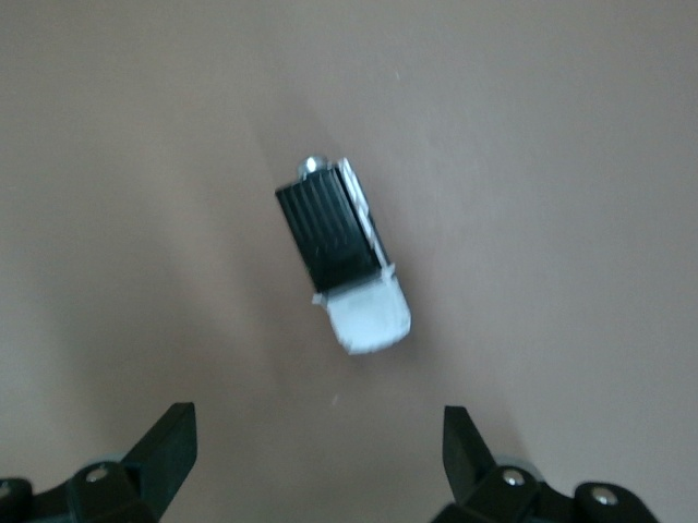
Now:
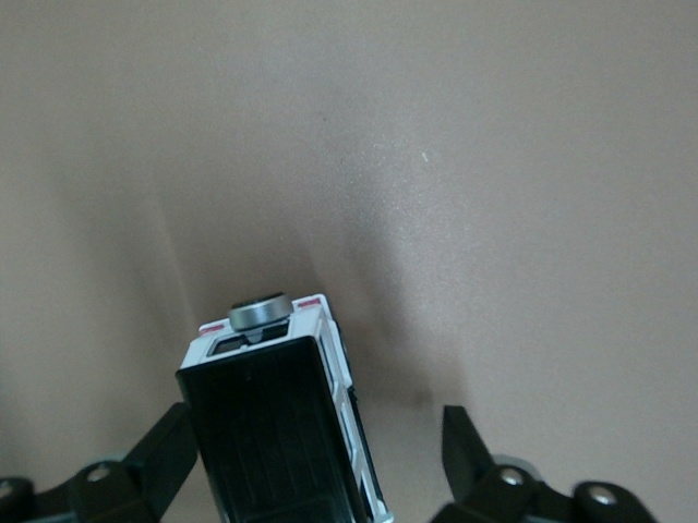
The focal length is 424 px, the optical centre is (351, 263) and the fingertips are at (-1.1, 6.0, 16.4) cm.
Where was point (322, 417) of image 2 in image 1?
[348, 203]
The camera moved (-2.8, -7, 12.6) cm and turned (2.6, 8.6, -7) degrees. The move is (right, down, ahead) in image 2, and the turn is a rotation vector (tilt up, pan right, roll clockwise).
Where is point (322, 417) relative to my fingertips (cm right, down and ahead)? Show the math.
Match in image 1: (348, 203)
Lens distortion: small
Without the rotation = (348, 203) rotated by (-2.6, -8.6, 7) degrees = (290, 218)
Parallax in y = 218 − 417 = -199 px
Pixels from centre = 218 − 263 = -45 px
Depth = (focal length × move down − pixels from centre × move ahead) ÷ parallax = (424 × (-7) − (-45) × 12.6) ÷ (-199) = (-2968 − (-567)) ÷ (-199) = -2401 ÷ (-199) = 12.1 cm
Right of the camera = (x − centre x) × depth ÷ focal length = (322 − 351) × 12.1 ÷ 424 = -0.8 cm
Down from the camera = (y − centre y) × depth ÷ focal length = (417 − 263) × 12.1 ÷ 424 = 4.4 cm
Offset = (right, down, depth) − fingertips = (-0.8, 4.4, 12.1) − (-1.1, 6.0, 16.4) = (0.3, -1.6, -4.3) cm
Between the fingers? no
